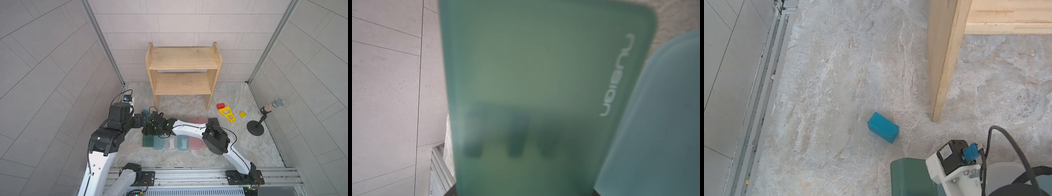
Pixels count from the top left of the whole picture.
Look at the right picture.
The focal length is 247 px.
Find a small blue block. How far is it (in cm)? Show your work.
Pixel: (883, 126)
Edges: (870, 118), (897, 136)
Size in pixels = sqrt((897 - 870)^2 + (136 - 118)^2) = 32 px
Real size ≈ 5.3 cm
Depth = focal length * real size / size in pixels = 247 * 5.3 / 32 = 40.9 cm
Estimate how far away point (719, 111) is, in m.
0.424
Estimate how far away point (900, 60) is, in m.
0.492
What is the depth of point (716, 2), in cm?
41.1
